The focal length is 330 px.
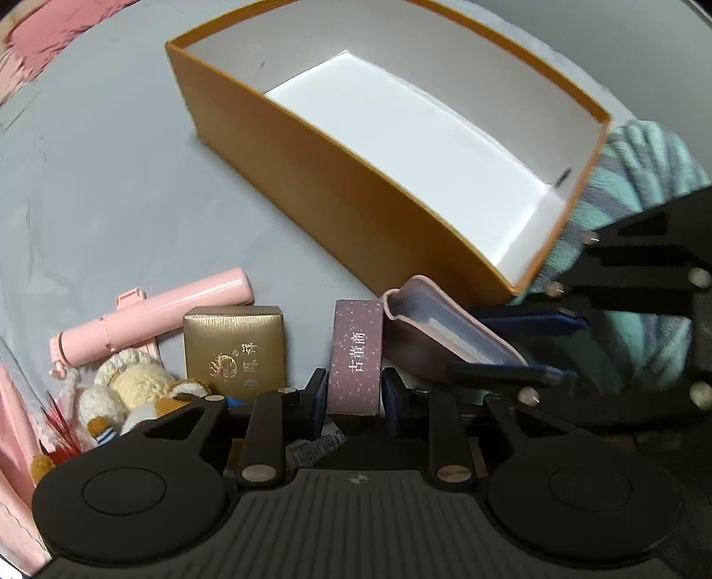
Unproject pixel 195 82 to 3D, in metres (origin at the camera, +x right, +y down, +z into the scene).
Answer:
(-0.119, -0.157, 0.184)

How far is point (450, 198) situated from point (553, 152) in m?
0.123

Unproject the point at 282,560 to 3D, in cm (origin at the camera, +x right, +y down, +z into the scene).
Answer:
(-1.1, 3.9, 3.7)

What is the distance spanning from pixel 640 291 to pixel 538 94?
0.777 ft

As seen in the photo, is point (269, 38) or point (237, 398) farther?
point (269, 38)

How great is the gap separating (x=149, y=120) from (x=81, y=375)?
0.930 feet

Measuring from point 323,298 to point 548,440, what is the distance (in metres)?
0.189

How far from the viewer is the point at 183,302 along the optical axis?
204mm

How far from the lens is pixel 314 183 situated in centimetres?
18.4

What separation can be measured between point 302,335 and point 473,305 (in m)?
0.120

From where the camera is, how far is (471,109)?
0.293 m

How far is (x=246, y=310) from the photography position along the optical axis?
0.182m

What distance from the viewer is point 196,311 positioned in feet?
0.574

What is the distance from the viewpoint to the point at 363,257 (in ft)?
0.699

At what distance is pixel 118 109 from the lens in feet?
0.961

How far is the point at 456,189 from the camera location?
0.277 metres

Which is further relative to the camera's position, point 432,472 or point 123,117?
point 123,117

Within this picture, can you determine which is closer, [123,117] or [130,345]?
[130,345]

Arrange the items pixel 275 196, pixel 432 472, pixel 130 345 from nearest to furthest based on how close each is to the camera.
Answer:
1. pixel 432 472
2. pixel 130 345
3. pixel 275 196

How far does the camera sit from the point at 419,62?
28.2 cm

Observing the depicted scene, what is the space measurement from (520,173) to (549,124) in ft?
0.216

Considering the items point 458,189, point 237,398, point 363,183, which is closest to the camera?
point 363,183

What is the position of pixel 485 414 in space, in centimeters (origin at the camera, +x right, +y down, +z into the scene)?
(3.7, 3.4, 8.7)
